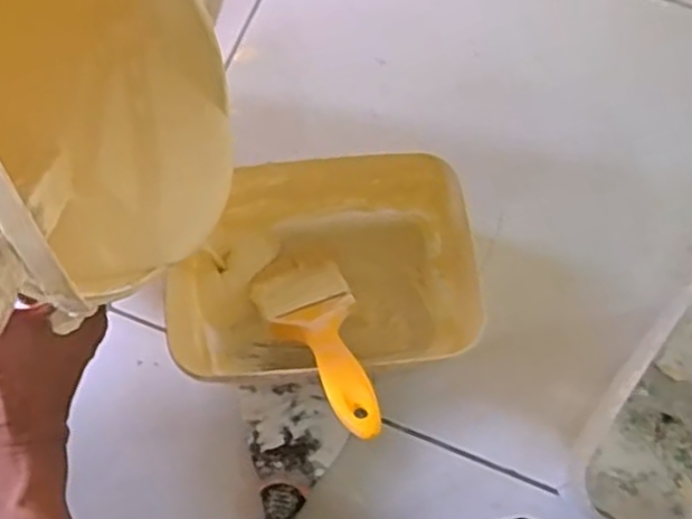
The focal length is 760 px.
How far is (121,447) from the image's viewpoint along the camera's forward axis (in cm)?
52.4

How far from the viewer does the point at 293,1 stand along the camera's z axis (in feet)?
2.062

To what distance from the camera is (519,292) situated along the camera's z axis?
0.558 metres

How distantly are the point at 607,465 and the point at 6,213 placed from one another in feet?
1.372

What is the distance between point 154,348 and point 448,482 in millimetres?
230

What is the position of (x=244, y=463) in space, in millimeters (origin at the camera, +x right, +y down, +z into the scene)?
(-71, 142, 520)

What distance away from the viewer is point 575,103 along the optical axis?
0.610m

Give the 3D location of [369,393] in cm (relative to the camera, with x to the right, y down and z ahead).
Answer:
(1.3, 7.2, 40.8)

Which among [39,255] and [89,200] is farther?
[89,200]

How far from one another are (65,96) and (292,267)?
0.622ft

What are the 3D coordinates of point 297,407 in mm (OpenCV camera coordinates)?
(-34, 105, 531)

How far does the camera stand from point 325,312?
48.2 cm

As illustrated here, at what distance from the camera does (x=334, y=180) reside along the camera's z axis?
52.7cm

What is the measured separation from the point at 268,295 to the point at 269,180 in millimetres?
79

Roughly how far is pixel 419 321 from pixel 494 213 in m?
0.104

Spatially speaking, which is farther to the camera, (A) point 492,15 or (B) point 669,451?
(A) point 492,15

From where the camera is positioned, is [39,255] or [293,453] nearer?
[39,255]

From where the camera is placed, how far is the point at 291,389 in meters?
0.535

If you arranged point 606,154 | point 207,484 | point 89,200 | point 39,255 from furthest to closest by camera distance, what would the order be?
point 606,154
point 207,484
point 89,200
point 39,255

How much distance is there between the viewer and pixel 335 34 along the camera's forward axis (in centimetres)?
61.7

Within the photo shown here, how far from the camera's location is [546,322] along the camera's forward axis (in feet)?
1.802

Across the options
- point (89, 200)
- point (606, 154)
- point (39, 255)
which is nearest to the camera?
point (39, 255)

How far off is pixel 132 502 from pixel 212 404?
8.6 centimetres
